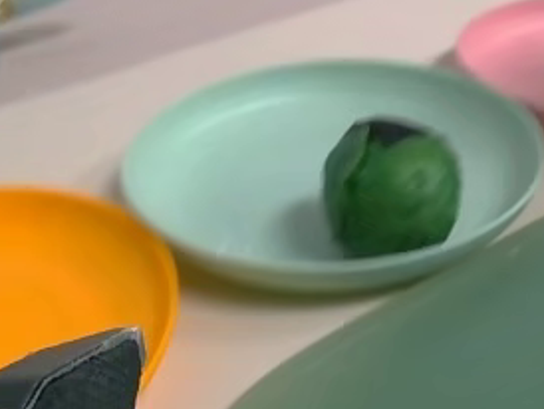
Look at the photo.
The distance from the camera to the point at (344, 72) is 442mm.
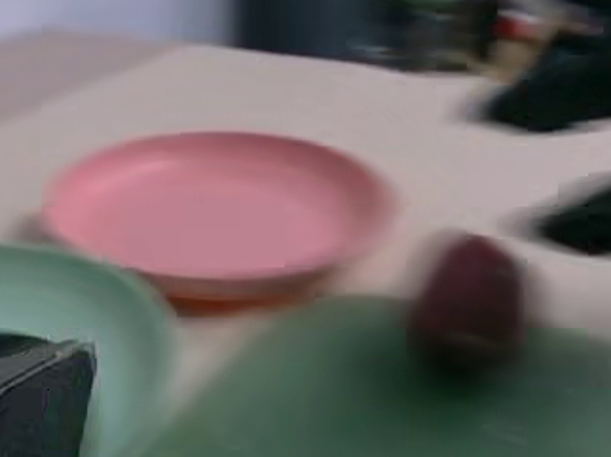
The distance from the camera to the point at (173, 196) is 455mm.
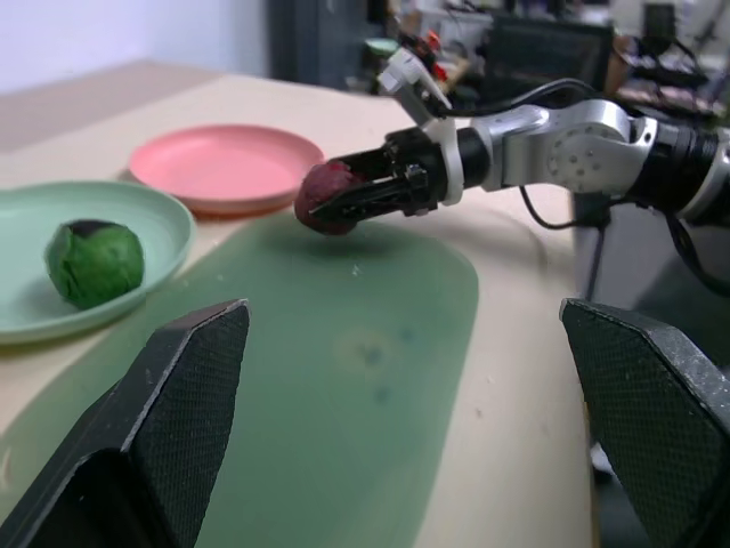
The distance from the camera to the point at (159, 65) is 874mm.
